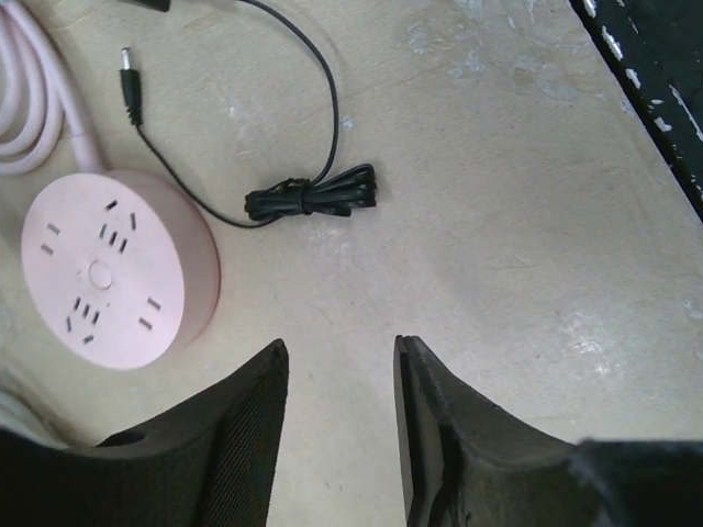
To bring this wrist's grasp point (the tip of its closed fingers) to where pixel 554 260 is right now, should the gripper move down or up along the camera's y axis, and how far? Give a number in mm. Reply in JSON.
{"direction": "up", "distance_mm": 27}

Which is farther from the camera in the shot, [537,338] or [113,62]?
[113,62]

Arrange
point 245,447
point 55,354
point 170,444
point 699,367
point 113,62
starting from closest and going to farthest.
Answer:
1. point 170,444
2. point 245,447
3. point 699,367
4. point 113,62
5. point 55,354

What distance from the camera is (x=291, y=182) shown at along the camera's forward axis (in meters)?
0.219

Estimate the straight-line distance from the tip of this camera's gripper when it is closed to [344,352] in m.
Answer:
0.090

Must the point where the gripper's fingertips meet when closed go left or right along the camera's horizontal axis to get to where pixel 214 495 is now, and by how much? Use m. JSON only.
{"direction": "left", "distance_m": 0.021}

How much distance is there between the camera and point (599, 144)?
17.9 cm

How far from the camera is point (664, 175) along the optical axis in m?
0.173

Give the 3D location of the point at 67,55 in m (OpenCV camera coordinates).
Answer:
(-0.147, -0.108, 0.251)

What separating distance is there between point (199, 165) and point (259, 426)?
164mm

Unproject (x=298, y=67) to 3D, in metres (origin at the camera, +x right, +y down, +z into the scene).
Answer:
(-0.024, -0.087, 0.212)

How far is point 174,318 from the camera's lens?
22.8 centimetres

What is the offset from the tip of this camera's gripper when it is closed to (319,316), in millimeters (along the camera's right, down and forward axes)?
(-15, 1, 88)

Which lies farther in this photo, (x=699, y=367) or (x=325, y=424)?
(x=325, y=424)

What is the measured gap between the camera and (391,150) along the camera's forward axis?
20.6cm

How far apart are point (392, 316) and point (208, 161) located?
11.8 centimetres

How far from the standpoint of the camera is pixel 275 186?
0.734 feet

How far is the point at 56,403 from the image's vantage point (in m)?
0.314

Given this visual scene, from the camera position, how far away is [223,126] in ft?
0.754

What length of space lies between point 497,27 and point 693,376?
0.530 ft

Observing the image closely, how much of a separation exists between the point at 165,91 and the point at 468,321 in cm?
18.4

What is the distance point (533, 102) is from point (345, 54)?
8.1 centimetres

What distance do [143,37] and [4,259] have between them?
17.0cm

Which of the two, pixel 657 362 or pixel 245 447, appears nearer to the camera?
pixel 245 447

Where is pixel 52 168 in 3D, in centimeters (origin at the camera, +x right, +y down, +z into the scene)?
(-16.8, -5.3, 27.1)

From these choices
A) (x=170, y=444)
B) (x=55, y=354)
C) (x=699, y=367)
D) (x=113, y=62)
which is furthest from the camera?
(x=55, y=354)

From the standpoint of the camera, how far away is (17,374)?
1.052 feet
